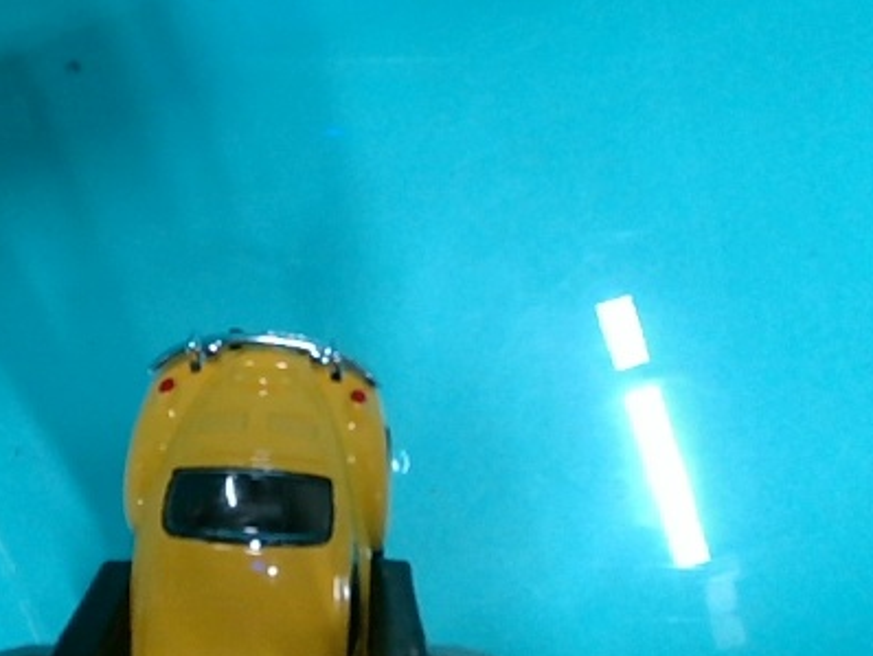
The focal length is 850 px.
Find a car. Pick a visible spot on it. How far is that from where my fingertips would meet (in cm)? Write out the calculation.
Where the fingertips would meet: pixel (258, 611), depth ≈ 16.4 cm
Car: pixel (262, 450), depth ≈ 13.6 cm
Forward = object depth - fingertip depth = 13.6 - 16.4 = -2.8 cm
Right of the fingertips ≈ 0.2 cm
Down from the fingertips ≈ -3.6 cm
Straight-line distance = √(forward² + right² + down²) = √((-2.8)² + 0.2² + (-3.6)²) = 4.6 cm
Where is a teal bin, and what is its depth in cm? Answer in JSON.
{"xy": [575, 95], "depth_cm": 16.9}
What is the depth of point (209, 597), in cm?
13.0
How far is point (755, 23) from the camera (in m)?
0.165
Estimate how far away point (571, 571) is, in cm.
19.4
